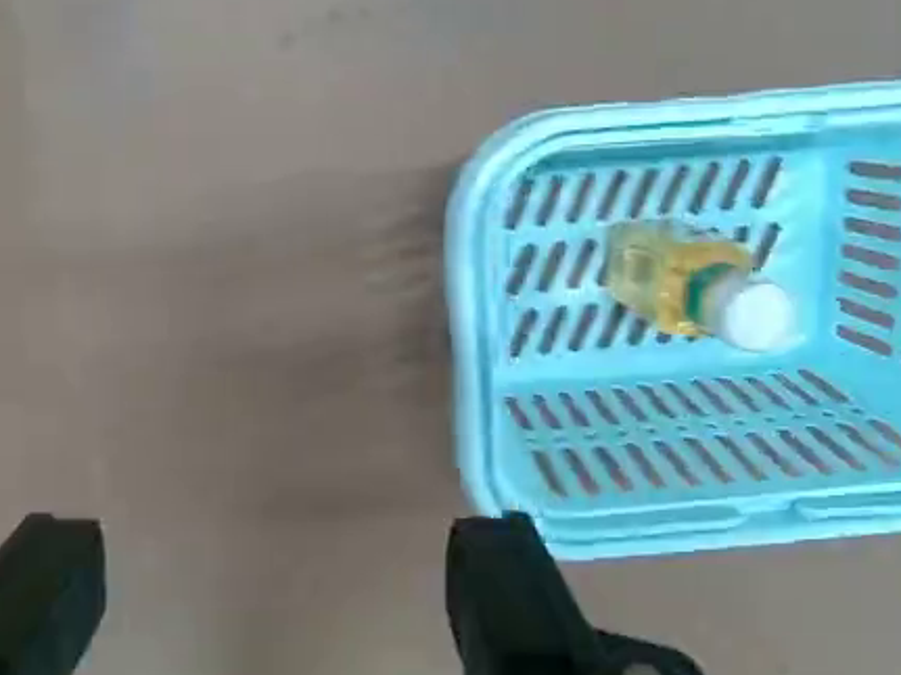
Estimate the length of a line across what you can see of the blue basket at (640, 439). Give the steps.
True size ≈ 23.4 cm
Edge pixels: (713, 98), (748, 544)
Size in the image = sqrt((748 - 713)^2 + (544 - 98)^2) = 447 px
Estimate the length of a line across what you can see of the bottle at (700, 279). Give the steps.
True size ≈ 6.4 cm
Edge pixels: (684, 335), (714, 235)
Size in the image = sqrt((714 - 684)^2 + (335 - 235)^2) = 104 px
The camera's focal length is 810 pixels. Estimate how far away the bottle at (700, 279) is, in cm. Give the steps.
Distance from the camera = focal length * true size / size in the image = 810 * 6.4 / 104 = 49.8 cm
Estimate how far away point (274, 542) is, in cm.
61.8
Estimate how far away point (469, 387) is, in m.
0.40
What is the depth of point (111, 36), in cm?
53.1
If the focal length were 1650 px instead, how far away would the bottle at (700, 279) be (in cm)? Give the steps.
Distance from the camera = focal length * true size / size in the image = 1650 * 6.4 / 104 = 101.5 cm
